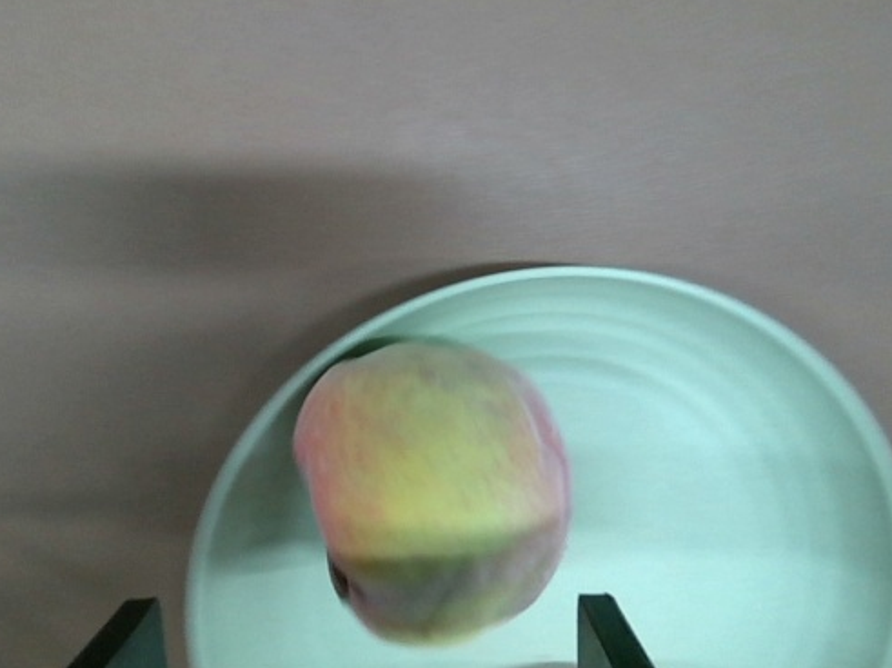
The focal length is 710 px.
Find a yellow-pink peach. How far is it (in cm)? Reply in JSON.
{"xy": [435, 487], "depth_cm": 15.7}
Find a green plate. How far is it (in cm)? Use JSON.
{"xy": [780, 449], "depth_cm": 22.8}
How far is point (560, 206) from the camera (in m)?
0.21
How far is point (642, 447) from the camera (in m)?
0.23
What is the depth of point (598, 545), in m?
0.24
